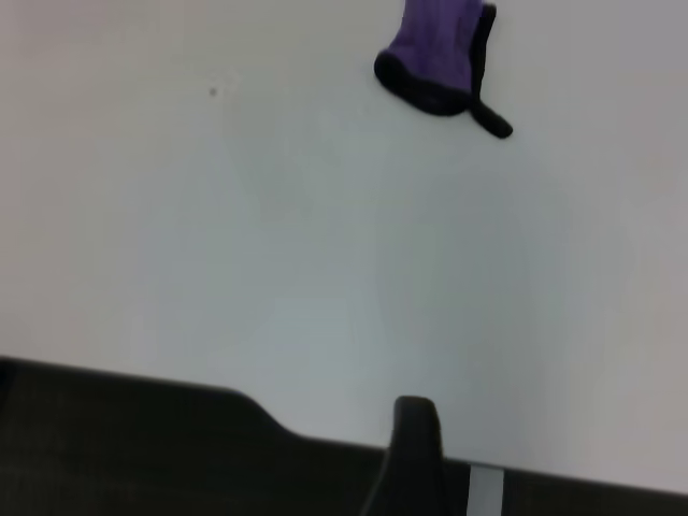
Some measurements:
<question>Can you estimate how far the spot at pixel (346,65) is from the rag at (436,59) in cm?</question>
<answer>about 7.8 centimeters</answer>
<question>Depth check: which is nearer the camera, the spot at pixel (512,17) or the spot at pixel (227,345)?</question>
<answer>the spot at pixel (227,345)</answer>
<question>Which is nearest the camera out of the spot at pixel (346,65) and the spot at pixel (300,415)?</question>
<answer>the spot at pixel (300,415)</answer>
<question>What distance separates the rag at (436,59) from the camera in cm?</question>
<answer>about 54.7 centimeters</answer>
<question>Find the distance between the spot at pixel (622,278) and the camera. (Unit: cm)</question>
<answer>about 49.5 centimeters</answer>
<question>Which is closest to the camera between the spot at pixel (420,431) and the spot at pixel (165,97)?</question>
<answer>the spot at pixel (420,431)</answer>
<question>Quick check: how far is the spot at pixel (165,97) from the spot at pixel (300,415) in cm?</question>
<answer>about 29.5 centimeters</answer>
